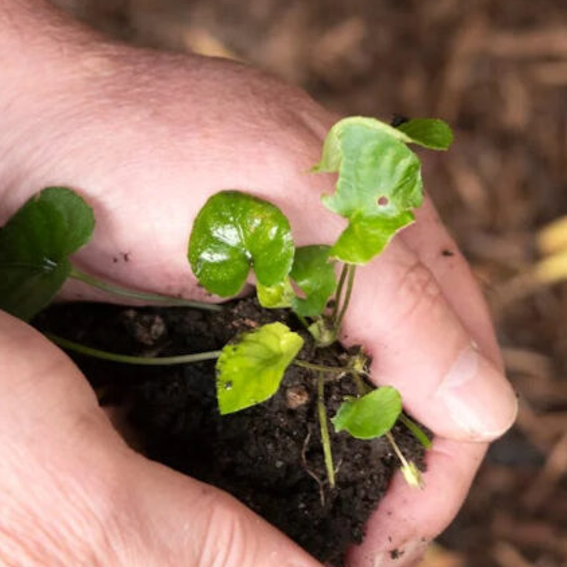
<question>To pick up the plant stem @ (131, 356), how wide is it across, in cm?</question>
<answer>About 0.2 centimetres</answer>
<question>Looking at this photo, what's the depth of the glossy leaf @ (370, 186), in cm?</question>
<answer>About 36.4 centimetres</answer>
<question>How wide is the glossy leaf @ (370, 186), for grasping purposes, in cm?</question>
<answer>About 2.3 centimetres</answer>
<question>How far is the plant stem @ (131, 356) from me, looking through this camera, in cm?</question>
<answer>About 40.2 centimetres</answer>
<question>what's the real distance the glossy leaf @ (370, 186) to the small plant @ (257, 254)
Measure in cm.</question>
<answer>About 3.1 centimetres</answer>
